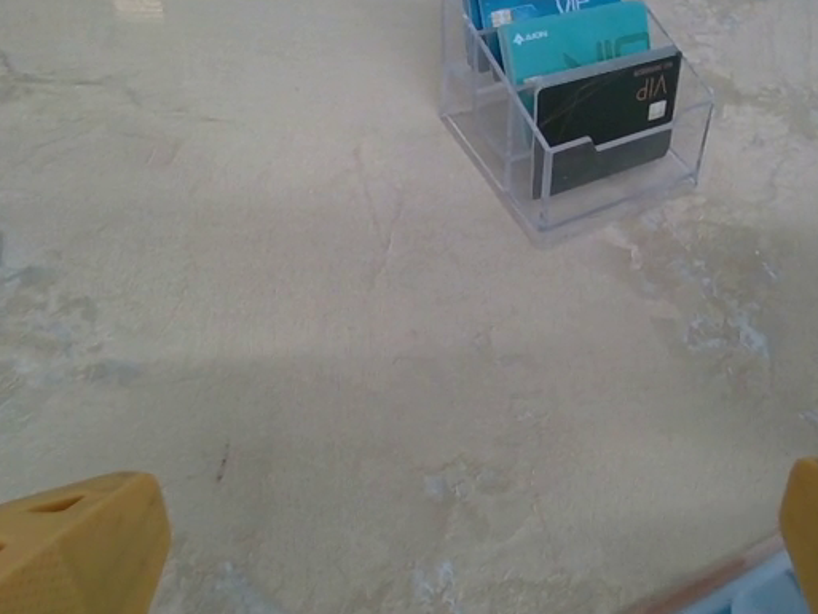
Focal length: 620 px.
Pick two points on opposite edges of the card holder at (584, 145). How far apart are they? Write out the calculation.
Actual span: about 14.9 cm
Edges: (442, 101), (704, 146)
Span in pixels = sqrt((704 - 442)^2 + (146 - 101)^2) = 266 px
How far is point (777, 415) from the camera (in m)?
0.258
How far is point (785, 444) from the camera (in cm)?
25.1
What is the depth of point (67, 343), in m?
0.225
